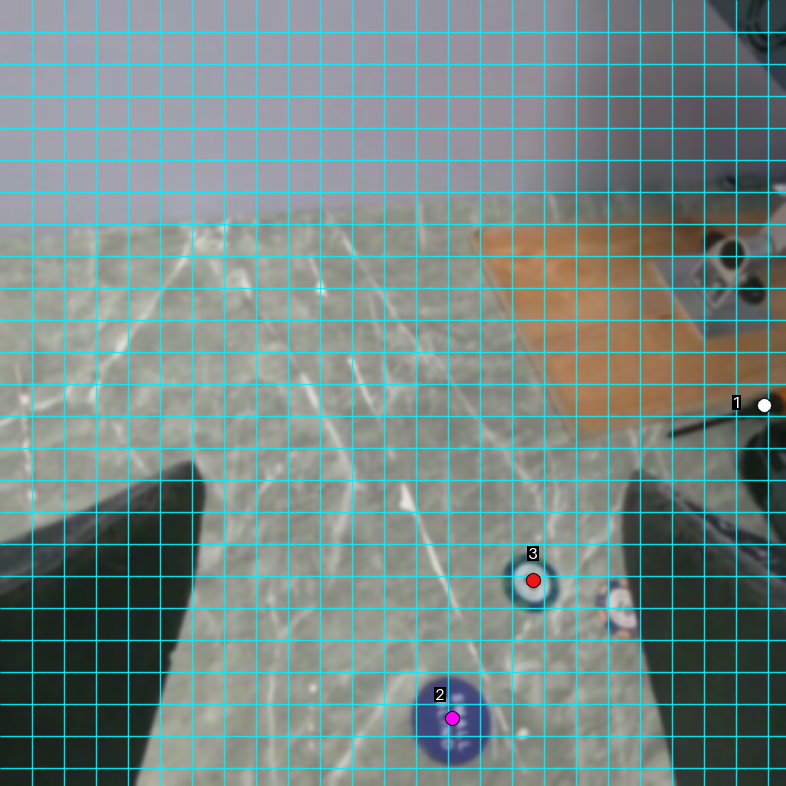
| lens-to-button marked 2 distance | 41 centimeters |
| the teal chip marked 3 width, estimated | 4 centimeters |
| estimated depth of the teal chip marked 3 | 48 centimeters |
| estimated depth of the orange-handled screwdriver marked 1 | 62 centimeters |
